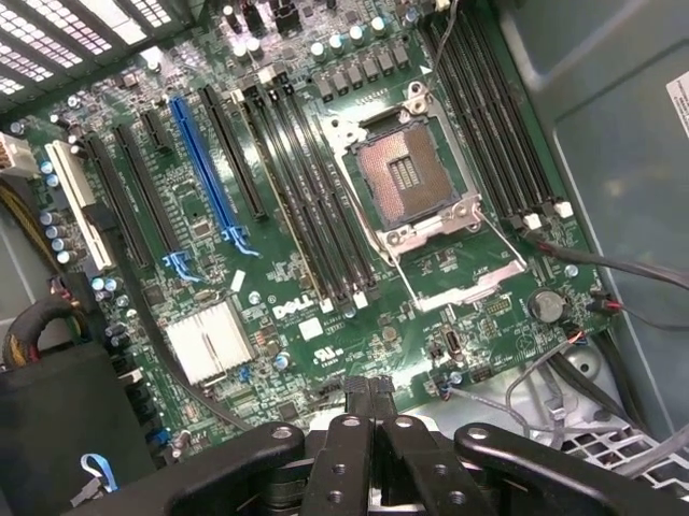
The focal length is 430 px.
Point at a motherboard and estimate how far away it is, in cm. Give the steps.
Position in the image: (321, 172)
Edges: (95, 296), (535, 119)
Apparent span = sqrt((535 - 95)**2 + (296 - 119)**2) = 474 px
Actual span ~ 30.4 cm
Distance from the camera = focal length * actual span / apparent span = 430 * 30.4 / 474 = 27.6 cm
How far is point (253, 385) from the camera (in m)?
0.280
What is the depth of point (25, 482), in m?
0.176
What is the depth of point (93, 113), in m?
0.276
